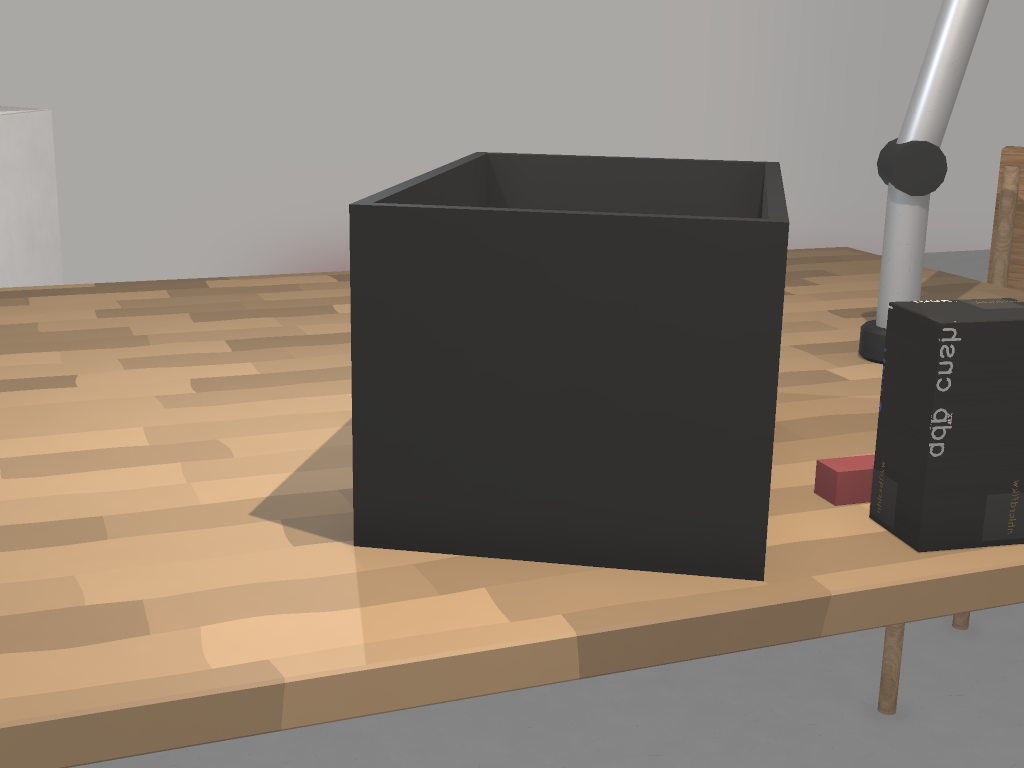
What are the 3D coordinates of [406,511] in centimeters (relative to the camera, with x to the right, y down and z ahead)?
(-6.7, 8.1, 84.3)

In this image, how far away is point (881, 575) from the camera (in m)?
0.825

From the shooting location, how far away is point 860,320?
156.8cm

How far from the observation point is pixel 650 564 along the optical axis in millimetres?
823

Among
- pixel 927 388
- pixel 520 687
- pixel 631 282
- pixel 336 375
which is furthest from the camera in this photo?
pixel 336 375

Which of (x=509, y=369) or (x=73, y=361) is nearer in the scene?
(x=509, y=369)

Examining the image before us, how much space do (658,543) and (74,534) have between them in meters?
0.379

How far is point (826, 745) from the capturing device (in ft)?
6.481

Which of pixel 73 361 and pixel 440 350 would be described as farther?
pixel 73 361

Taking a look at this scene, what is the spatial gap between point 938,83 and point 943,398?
0.566 metres

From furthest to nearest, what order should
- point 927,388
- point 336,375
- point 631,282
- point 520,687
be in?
1. point 336,375
2. point 927,388
3. point 631,282
4. point 520,687

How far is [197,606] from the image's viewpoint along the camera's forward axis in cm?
76.3

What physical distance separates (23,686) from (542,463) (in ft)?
1.055

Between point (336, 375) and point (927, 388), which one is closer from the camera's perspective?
point (927, 388)

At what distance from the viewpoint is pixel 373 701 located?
0.702 metres

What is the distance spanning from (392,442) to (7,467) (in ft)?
1.130

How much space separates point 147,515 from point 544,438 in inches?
11.31

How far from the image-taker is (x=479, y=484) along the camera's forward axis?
830 mm

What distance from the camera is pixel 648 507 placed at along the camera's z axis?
81.4cm

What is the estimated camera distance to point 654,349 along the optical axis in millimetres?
789

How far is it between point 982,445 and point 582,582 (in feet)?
0.904

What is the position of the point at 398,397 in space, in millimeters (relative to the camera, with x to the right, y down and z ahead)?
(-70, 8, 825)

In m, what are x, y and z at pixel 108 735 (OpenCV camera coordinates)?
(-0.198, 0.172, 0.652)
